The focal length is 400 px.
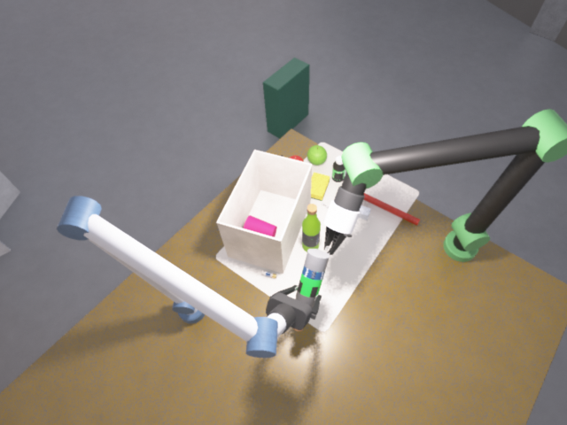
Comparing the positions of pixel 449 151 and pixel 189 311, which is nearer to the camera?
pixel 449 151

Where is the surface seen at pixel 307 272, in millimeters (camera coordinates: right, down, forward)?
(64, 157, 1051)

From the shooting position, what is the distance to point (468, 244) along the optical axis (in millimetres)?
1230

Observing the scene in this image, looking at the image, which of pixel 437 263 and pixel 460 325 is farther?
pixel 437 263

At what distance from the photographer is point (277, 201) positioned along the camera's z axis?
1.489 meters

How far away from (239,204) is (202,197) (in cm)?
122.7

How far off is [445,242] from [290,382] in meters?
0.686

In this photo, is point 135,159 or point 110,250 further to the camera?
point 135,159

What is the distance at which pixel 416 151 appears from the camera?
98.2 cm

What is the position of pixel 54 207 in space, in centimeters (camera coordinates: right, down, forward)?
(-138.3, -2.9, 250.3)

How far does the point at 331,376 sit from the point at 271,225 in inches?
20.08

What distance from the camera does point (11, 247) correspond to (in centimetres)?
235.8

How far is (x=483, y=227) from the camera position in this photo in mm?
1187

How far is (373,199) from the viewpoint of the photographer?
1.452 m

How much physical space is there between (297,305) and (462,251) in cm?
67.3

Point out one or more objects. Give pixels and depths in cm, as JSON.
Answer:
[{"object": "bottle", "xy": [337, 170], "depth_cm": 147.3}, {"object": "cup", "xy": [260, 227], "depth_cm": 135.1}, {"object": "sponge", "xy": [319, 186], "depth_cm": 148.5}]

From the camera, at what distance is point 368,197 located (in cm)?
145.9

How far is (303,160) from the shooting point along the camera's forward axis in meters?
1.542
